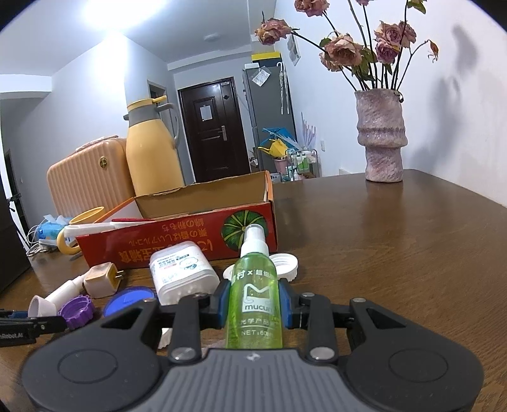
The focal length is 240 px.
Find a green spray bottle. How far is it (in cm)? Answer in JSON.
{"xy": [254, 319], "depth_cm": 10.8}
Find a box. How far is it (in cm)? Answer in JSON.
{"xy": [212, 213], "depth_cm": 29.0}
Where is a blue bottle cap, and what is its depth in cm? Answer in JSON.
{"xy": [131, 295], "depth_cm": 24.3}
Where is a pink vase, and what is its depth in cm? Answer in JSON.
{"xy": [381, 125], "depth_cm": 46.8}
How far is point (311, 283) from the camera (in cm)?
24.3
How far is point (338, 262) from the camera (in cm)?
26.8
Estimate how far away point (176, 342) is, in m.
0.060
